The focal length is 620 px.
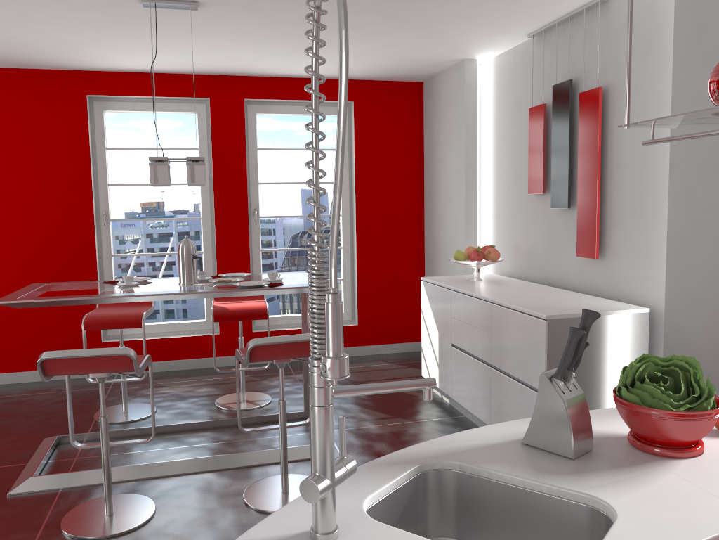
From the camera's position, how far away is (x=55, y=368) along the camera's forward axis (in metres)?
2.67

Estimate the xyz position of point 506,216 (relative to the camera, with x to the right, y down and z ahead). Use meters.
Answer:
(1.15, -0.42, 4.88)

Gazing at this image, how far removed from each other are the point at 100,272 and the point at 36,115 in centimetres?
139

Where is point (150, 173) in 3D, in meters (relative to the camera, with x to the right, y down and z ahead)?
(-1.15, -0.53, 3.44)

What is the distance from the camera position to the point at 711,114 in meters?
1.35

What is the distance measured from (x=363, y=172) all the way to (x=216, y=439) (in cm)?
294

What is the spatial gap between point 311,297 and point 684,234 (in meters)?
2.39

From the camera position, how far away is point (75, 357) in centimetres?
262

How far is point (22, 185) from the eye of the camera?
5.15 m

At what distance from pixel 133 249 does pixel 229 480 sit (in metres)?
2.89

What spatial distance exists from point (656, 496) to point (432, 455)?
1.49 ft

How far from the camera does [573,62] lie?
394 centimetres

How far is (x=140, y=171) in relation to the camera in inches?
216

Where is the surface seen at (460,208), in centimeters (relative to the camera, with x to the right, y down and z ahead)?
(85, -52, 522)

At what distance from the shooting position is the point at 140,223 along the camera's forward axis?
5530mm

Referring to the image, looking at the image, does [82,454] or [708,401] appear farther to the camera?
[82,454]

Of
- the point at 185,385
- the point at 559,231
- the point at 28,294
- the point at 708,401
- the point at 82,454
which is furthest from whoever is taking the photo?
the point at 185,385

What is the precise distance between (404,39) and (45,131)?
3.05 m

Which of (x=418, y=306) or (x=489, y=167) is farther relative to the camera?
(x=418, y=306)

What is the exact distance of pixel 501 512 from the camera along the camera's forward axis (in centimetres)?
131

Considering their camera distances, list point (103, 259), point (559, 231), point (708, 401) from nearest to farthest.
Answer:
point (708, 401) < point (559, 231) < point (103, 259)

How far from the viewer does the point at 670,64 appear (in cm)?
314

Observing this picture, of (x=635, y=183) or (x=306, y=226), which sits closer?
(x=635, y=183)
